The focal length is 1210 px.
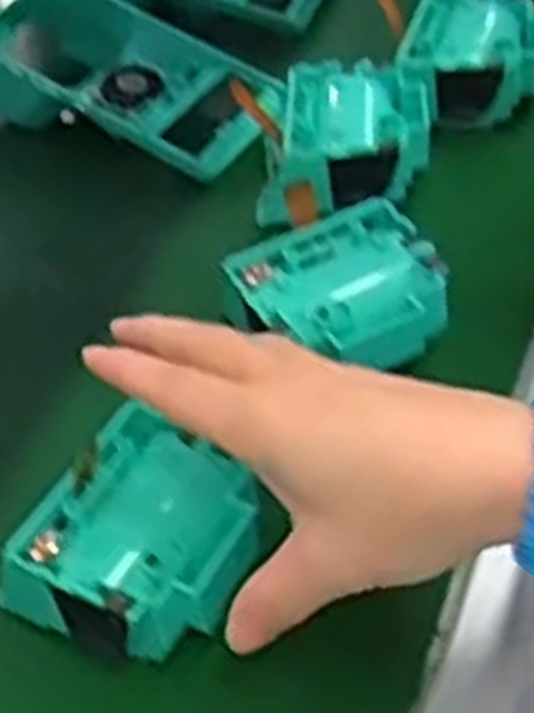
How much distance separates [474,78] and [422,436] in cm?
29.0

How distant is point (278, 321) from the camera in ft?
1.51

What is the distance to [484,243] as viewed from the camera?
572 mm

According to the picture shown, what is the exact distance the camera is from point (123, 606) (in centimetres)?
37.8

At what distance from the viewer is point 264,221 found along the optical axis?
558 mm

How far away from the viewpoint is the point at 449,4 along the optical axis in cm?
61.1

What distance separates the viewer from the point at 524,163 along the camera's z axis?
0.59 metres

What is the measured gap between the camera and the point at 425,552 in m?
0.33

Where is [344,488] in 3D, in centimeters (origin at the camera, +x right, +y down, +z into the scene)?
(2.0, 3.4, 33.7)

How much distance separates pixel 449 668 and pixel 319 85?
28.5cm

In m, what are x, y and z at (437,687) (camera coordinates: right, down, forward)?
(0.050, 0.097, 0.391)

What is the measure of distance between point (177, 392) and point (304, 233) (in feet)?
0.47

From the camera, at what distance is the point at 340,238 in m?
0.49

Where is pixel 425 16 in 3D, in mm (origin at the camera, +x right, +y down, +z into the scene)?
(81, -173, 609)

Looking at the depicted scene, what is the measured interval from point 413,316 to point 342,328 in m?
0.03

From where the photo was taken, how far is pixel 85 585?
1.263 ft
